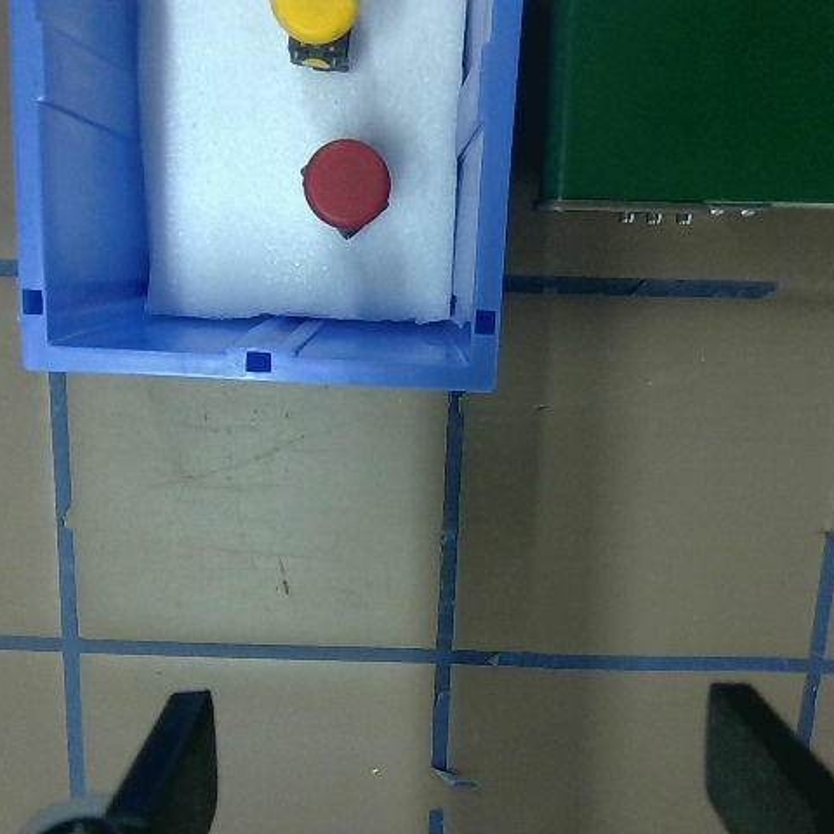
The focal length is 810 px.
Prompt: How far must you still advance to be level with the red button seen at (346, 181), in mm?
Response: 208

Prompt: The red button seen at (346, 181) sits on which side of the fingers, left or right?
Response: left

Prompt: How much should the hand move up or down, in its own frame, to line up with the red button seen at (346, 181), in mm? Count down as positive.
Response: -139

